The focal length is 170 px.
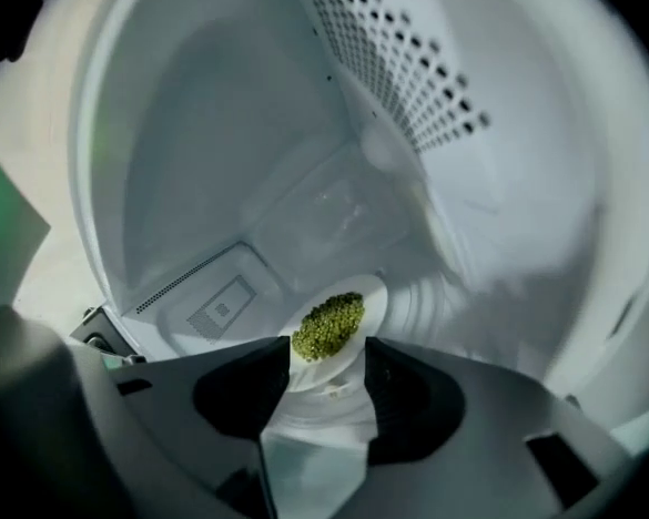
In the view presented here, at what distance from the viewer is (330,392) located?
4.55 inches

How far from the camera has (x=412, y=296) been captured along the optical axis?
141mm

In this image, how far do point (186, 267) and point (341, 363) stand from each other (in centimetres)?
23.7

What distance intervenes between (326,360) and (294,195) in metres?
0.257

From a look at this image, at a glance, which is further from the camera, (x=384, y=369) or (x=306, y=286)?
(x=306, y=286)

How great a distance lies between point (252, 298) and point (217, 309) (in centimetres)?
7.5

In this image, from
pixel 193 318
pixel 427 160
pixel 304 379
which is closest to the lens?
pixel 427 160

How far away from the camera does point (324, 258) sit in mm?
336

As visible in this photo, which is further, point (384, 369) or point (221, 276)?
point (221, 276)

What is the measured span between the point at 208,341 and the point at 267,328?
0.102 m

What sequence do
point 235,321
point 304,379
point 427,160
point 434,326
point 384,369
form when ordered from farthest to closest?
point 235,321 > point 304,379 > point 434,326 > point 384,369 > point 427,160

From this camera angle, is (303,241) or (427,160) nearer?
(427,160)

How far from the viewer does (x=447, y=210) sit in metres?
0.056

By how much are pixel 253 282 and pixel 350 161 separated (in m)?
0.288

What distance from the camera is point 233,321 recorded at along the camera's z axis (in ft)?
0.856

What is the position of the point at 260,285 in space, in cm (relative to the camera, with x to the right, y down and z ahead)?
(-13.3, 5.5, 33.4)

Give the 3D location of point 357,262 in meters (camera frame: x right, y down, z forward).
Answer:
(0.062, 0.005, 0.311)

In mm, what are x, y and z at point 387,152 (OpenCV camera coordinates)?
(38, -64, 86)

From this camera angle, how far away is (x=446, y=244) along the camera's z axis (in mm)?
80

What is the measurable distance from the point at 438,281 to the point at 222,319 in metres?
0.305

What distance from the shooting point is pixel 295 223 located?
1.020 feet

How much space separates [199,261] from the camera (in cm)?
22.4

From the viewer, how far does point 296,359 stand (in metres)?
0.147
